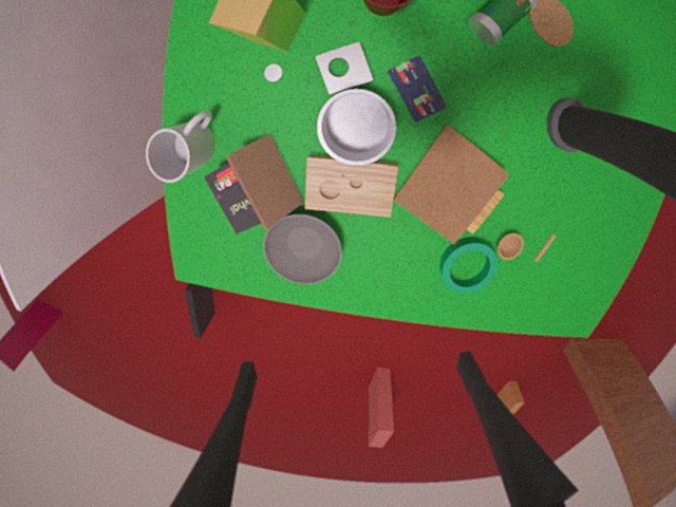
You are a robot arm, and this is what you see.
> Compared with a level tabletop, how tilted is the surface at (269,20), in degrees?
90 degrees
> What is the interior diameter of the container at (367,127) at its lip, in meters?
0.09m
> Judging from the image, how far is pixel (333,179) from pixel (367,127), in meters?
0.09m
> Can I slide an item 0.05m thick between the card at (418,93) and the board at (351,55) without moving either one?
nope
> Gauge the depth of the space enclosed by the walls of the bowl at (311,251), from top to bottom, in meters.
0.03m
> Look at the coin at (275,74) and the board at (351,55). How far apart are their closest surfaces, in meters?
0.05m
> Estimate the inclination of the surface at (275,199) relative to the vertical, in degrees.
37 degrees
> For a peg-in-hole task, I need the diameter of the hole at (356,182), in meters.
0.02m
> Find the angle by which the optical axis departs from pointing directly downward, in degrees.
30 degrees
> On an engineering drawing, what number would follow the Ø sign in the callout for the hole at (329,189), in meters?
0.03m
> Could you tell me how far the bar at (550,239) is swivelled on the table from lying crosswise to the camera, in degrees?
66 degrees
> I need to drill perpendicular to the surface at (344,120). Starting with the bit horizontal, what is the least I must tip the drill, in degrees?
90 degrees
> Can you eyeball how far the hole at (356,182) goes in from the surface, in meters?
0.01m
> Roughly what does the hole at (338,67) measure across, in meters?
0.03m
